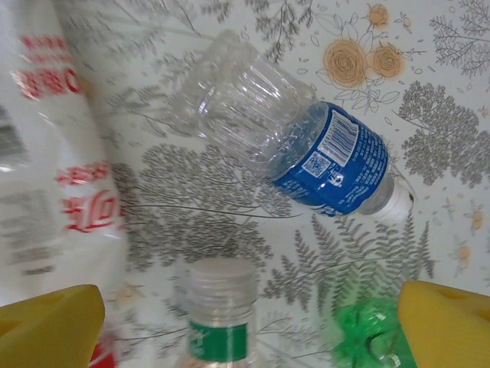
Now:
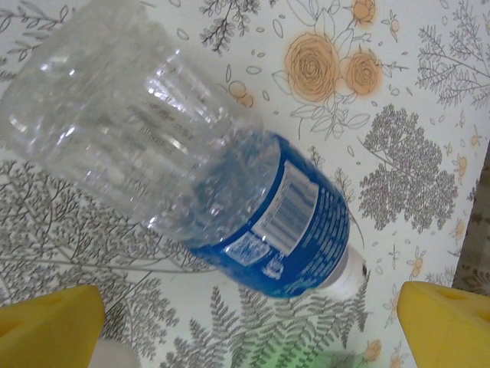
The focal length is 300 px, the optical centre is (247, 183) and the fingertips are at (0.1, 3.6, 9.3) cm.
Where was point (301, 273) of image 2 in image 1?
[355, 181]
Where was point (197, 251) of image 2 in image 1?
[282, 179]
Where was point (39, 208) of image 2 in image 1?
[180, 173]
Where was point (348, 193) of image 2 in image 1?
[393, 155]
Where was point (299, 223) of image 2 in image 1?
[348, 144]
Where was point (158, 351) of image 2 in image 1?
[261, 278]
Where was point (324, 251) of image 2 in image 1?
[369, 165]
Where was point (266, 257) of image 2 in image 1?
[329, 169]
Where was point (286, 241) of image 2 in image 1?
[341, 156]
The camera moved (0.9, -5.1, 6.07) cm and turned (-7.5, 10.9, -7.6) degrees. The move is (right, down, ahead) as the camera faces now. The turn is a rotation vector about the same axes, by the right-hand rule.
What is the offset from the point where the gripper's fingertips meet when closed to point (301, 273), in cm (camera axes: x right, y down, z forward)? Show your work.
Same point in image 1: (355, 181)
Lens distortion: small
Corrected for the turn = (355, 181) rotated by (7.5, -10.9, 7.6) degrees = (296, 153)
Shift in y = 153 - 273 = -120 px
Pixels from centre = 153 - 183 = -30 px
Depth = (focal length * move down - pixels from centre * move ahead) / shift = (300 * (-5.1) - (-30) * 6.07) / (-120) = (-1530 - (-182.1)) / (-120) = -1347.9 / (-120) = 11.2 cm
Right of the camera = (x - centre x) * depth / focal length = (301 - 247) * 11.2 / 300 = 2.0 cm
Down from the camera = (y - centre y) * depth / focal length = (273 - 183) * 11.2 / 300 = 3.4 cm
From the fingertips = (right, down, depth) - fingertips = (2.0, 3.4, 11.2) - (0.1, 3.6, 9.3) = (1.9, -0.2, 1.9) cm
If I closed now, would that point be between the fingertips? no
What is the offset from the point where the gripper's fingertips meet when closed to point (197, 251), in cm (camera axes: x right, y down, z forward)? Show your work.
Same point in image 1: (282, 179)
Lens distortion: small
Corrected for the turn = (282, 179) rotated by (7.5, -10.9, 7.6) degrees = (228, 140)
Shift in y = 140 - 251 = -111 px
Pixels from centre = 140 - 183 = -43 px
Depth = (focal length * move down - pixels from centre * move ahead) / shift = (300 * (-5.1) - (-43) * 6.07) / (-111) = (-1530 - (-261.01)) / (-111) = -1268.99 / (-111) = 11.4 cm
Right of the camera = (x - centre x) * depth / focal length = (197 - 247) * 11.4 / 300 = -1.9 cm
Down from the camera = (y - centre y) * depth / focal length = (251 - 183) * 11.4 / 300 = 2.6 cm
From the fingertips = (right, down, depth) - fingertips = (-1.9, 2.6, 11.4) - (0.1, 3.6, 9.3) = (-2.0, -1.0, 2.1) cm
If I closed now, would that point be between the fingertips? no
